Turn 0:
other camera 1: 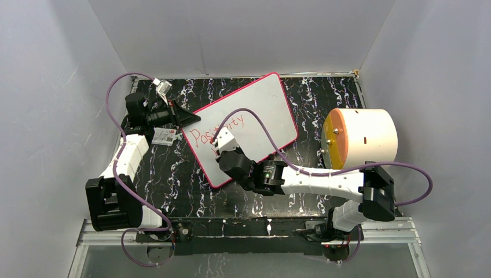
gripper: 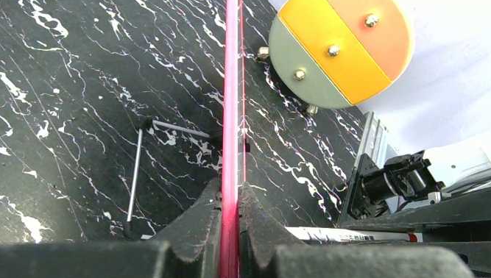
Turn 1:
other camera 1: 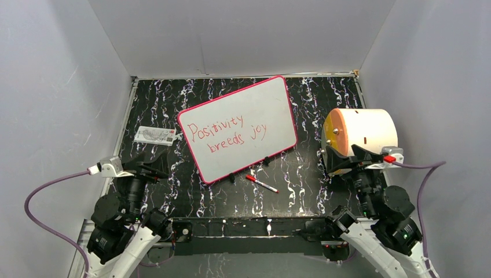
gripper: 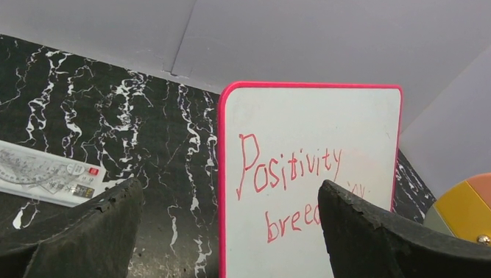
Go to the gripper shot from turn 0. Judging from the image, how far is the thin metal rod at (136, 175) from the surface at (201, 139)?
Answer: around 0.120 m
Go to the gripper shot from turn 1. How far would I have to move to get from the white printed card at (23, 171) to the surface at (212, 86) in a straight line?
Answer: around 0.485 m
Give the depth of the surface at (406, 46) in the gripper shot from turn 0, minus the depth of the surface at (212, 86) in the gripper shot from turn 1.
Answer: -0.290 m
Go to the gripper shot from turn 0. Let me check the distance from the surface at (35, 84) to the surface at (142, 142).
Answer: around 0.134 m
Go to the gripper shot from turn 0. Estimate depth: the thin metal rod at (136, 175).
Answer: around 0.368 m
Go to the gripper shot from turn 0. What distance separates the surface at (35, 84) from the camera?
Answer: around 0.340 m
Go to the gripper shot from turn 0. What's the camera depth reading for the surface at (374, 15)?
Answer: around 0.511 m
